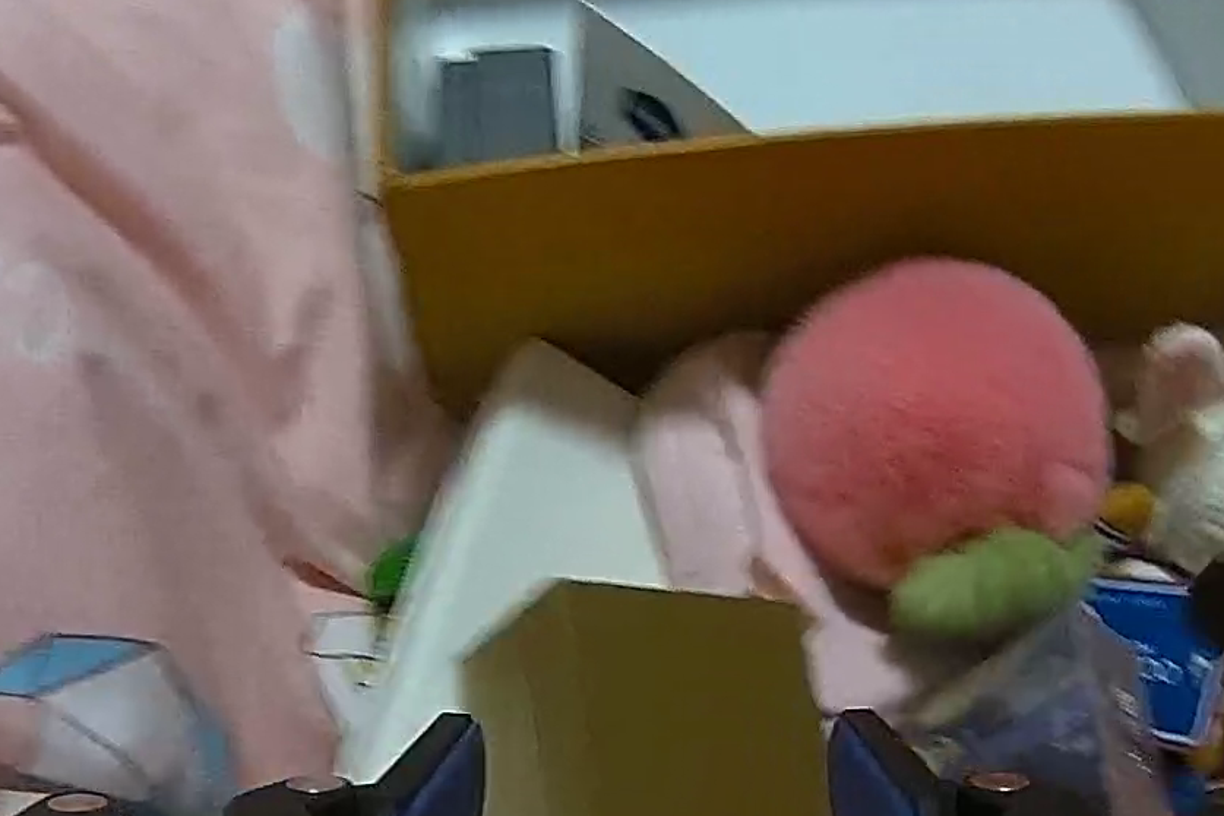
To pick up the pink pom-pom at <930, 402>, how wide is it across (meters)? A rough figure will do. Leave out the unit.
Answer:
0.08
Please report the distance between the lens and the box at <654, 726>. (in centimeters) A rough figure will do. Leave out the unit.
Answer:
19
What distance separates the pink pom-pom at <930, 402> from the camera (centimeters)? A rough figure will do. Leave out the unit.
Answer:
23
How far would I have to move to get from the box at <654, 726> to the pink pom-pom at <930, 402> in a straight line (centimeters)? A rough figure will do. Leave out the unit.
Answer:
9
